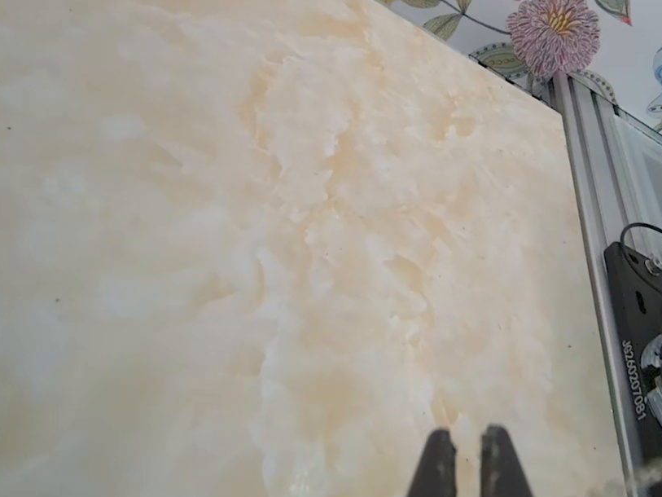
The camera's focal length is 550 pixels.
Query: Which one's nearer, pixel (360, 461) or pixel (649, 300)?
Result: pixel (360, 461)
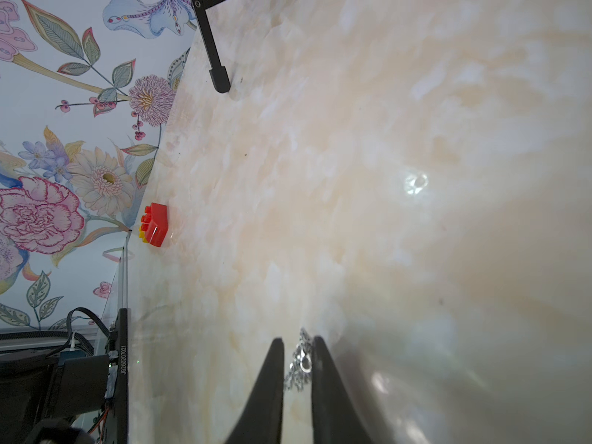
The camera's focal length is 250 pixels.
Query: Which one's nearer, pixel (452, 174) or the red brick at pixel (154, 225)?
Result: pixel (452, 174)
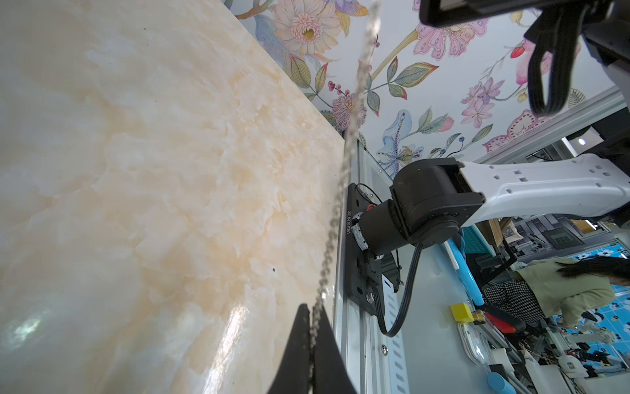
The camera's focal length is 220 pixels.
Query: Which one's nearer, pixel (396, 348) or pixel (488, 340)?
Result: pixel (396, 348)
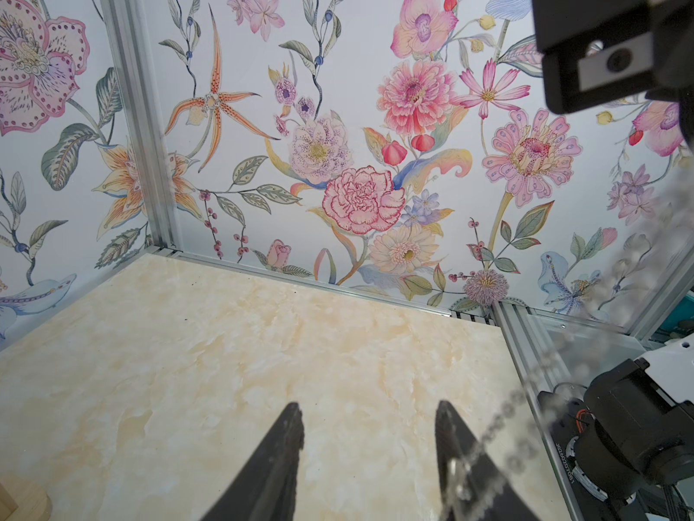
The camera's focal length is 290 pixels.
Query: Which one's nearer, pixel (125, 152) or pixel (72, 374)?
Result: pixel (72, 374)
